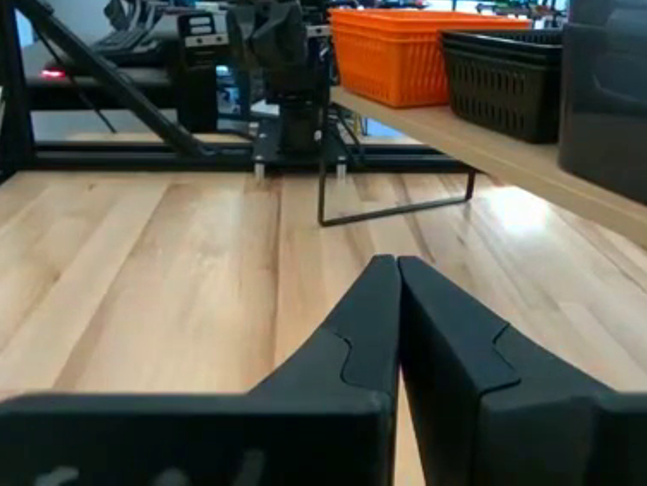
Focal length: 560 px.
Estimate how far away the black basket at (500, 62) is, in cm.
37.9
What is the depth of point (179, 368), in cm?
36.8
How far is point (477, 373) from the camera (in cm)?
6.1
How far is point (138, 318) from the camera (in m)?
0.419
